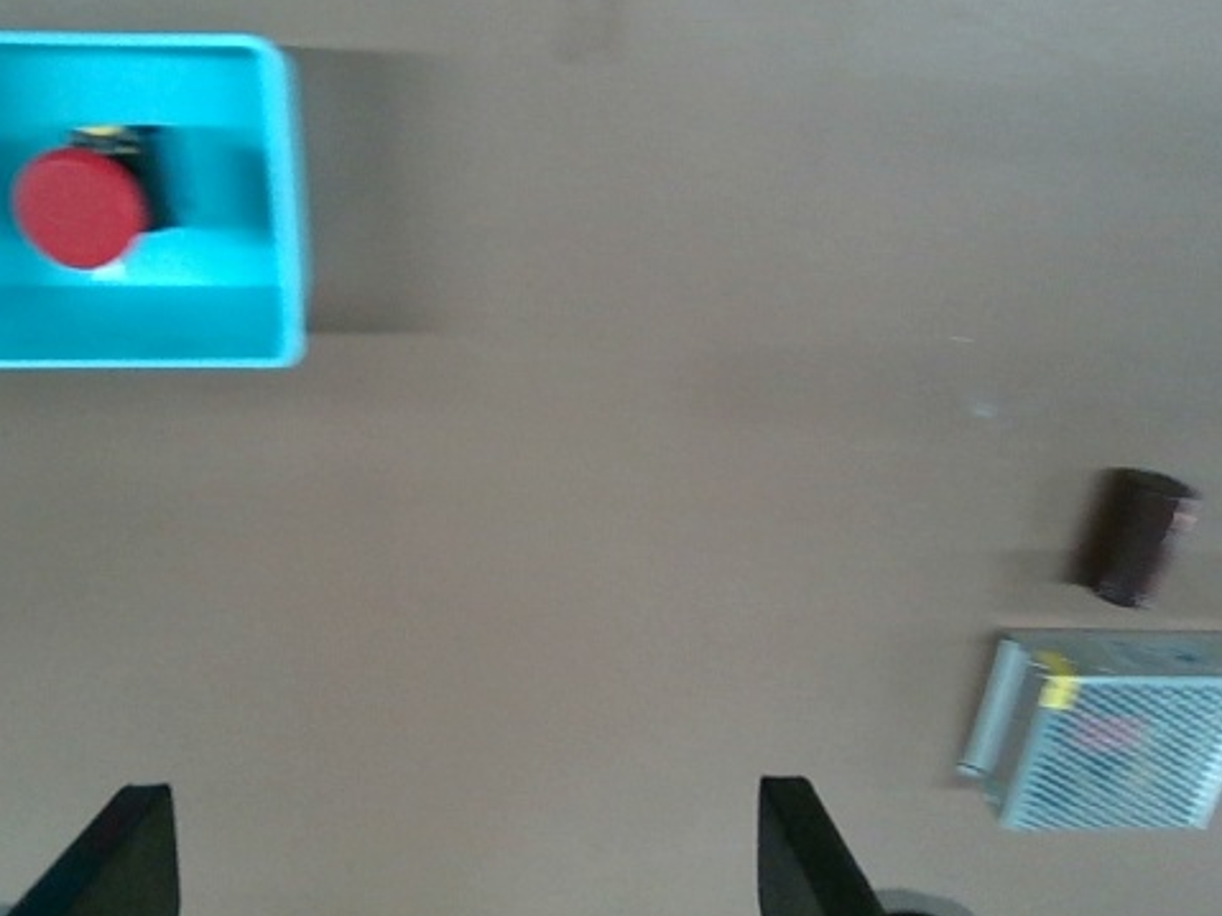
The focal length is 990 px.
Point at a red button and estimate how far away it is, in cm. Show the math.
Location: (77, 202)
Endpoints: (38, 247), (119, 166)
Size in pixels = sqrt((119 - 38)^2 + (247 - 166)^2) = 115 px
True size ≈ 3.9 cm
Distance from the camera = focal length * true size / size in pixels = 990 * 3.9 / 115 = 33.6 cm
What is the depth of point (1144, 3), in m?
0.380
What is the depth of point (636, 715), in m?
0.516
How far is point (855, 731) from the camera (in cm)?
53.0
